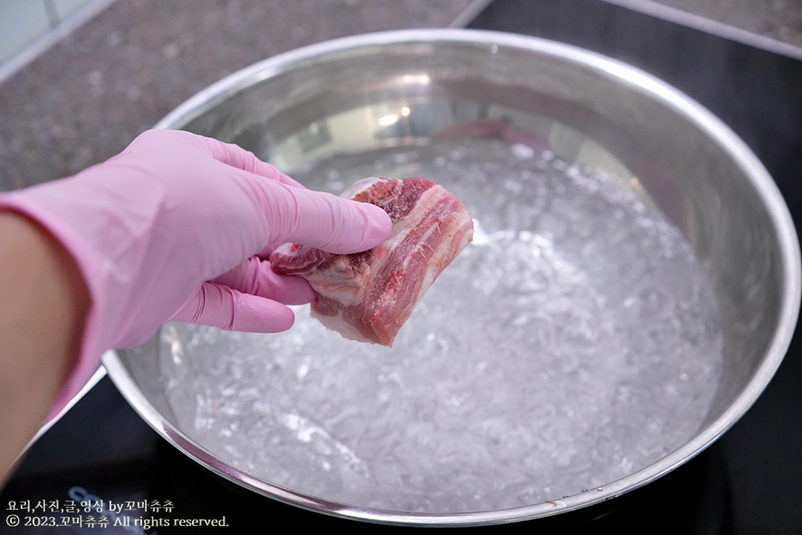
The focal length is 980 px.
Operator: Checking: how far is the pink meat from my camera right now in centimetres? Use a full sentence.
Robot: The distance from the camera to the pink meat is 40.7 cm.
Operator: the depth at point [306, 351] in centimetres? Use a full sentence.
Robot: The camera's distance to point [306, 351] comes out to 48.2 cm.
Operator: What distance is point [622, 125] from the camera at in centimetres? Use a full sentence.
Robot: The distance between the lens and point [622, 125] is 54.7 cm.
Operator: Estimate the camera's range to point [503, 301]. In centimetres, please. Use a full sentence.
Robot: Point [503, 301] has a depth from the camera of 50.2 cm.
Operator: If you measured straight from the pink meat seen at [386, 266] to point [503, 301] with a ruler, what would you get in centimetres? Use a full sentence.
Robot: The distance from the pink meat seen at [386, 266] to point [503, 301] is 11.3 cm.
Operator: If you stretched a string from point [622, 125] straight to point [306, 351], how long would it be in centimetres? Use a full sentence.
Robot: Taking depth into account, point [622, 125] and point [306, 351] are 21.8 cm apart.
